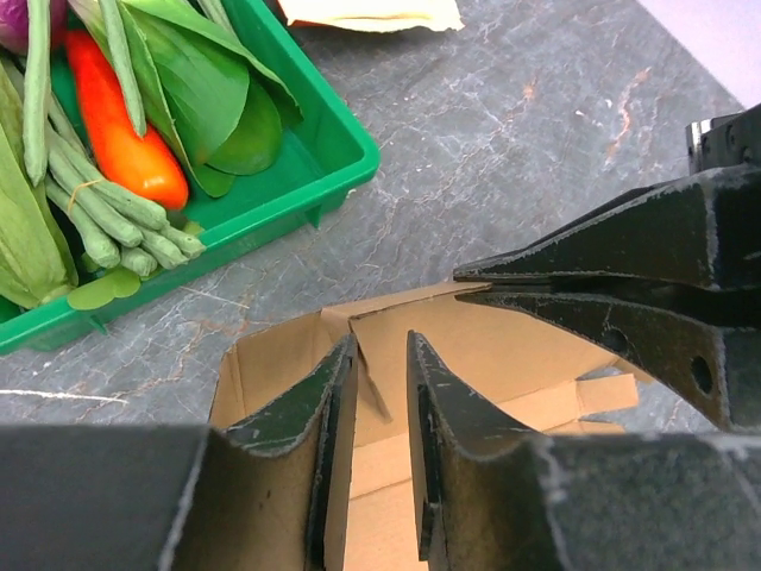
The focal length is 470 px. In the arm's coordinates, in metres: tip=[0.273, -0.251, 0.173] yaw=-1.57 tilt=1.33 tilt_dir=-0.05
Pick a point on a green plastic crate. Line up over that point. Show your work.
Green plastic crate: pixel (328, 155)
Going straight down, the gripper lands at: (327, 429)
Error right in the picture ≈ -0.013 m
Error up in the picture ≈ 0.191 m
Picture right, in the arm's axes = (cos(yaw), sin(yaw)) = (cos(-1.57), sin(-1.57)) = (0.001, -1.000)
Picture up, in the arm's axes = (-sin(yaw), cos(yaw)) = (1.000, 0.001)
Move = error right × picture right + error up × picture up = -0.013 × (0.001, -1.000) + 0.191 × (1.000, 0.001) = (0.191, 0.013) m
Target = tip + move = (0.273, -0.251) + (0.191, 0.013) = (0.464, -0.238) m
Distance to move = √(0.191² + 0.013²) = 0.191 m
Lined up before the move (within 0.02 m)? 0.191 ≥ 0.02, so no
